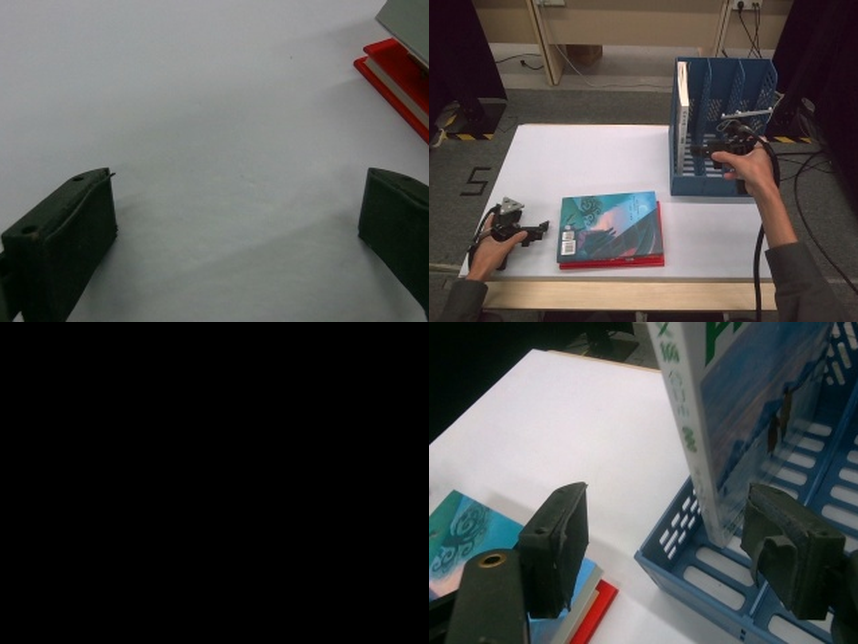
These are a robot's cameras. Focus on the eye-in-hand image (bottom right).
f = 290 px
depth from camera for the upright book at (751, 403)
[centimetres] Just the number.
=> 19.4
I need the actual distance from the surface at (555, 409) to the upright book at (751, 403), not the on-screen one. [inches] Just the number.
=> 14.4
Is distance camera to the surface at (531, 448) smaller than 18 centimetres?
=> No
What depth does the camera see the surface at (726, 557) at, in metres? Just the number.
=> 0.279
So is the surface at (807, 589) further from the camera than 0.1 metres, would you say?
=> No
